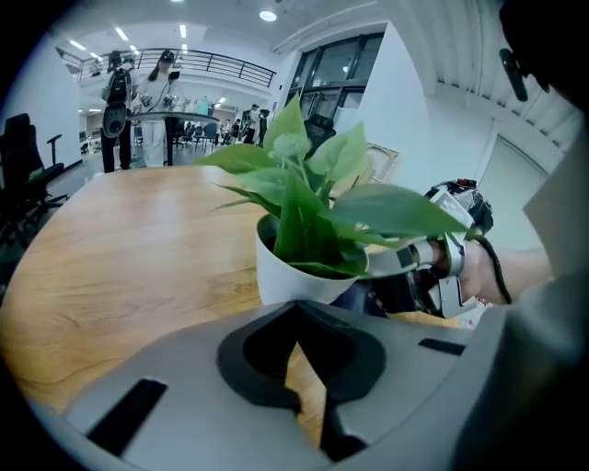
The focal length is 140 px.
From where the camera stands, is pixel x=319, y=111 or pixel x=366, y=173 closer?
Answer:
pixel x=366, y=173
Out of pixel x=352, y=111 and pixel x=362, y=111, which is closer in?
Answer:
pixel x=362, y=111
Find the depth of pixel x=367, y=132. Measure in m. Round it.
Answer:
2.1
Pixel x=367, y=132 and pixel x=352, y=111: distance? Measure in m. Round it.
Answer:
1.0
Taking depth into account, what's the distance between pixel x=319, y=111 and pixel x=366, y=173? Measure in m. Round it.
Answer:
2.7
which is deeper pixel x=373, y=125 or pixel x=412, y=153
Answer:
pixel x=373, y=125
